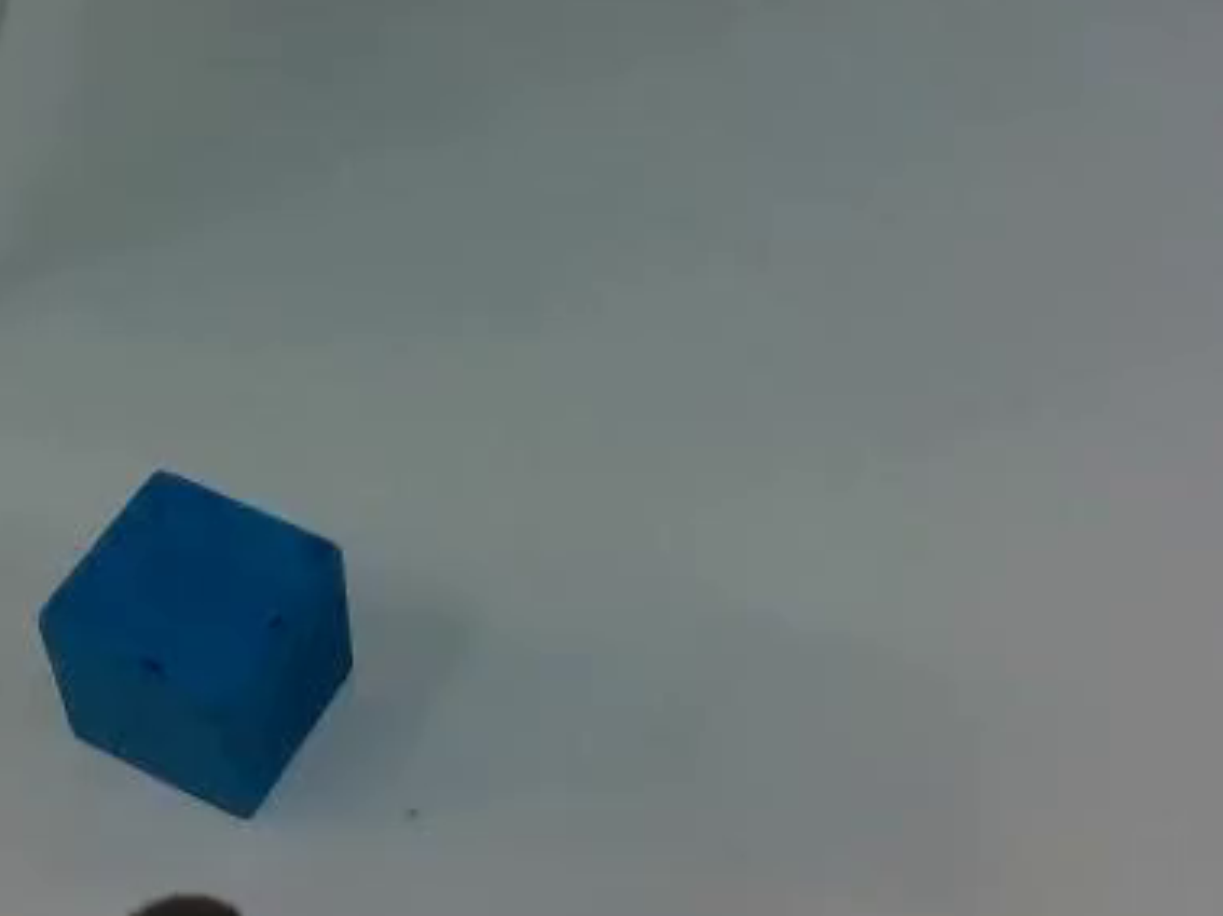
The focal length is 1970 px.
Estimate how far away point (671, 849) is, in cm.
43.5
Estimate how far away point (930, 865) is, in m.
0.429
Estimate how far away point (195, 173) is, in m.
0.596
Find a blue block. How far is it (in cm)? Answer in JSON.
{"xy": [192, 632], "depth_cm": 42.0}
